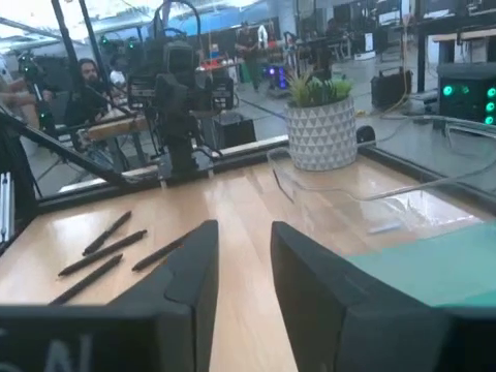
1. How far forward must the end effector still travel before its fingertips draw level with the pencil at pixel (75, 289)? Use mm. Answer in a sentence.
Only counting the approach direction, the pencil at pixel (75, 289) is forward of the fingertip plane by 269 millimetres.
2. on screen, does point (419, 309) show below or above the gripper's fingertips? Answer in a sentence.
In the 2D image, point (419, 309) is below the gripper's fingertips.
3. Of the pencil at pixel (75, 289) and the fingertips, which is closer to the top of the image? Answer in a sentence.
The fingertips are closer to the top edge than the pencil at pixel (75, 289).
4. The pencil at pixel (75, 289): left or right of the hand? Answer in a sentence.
Aligning the TCP with the pencil at pixel (75, 289) requires a shift to the left.
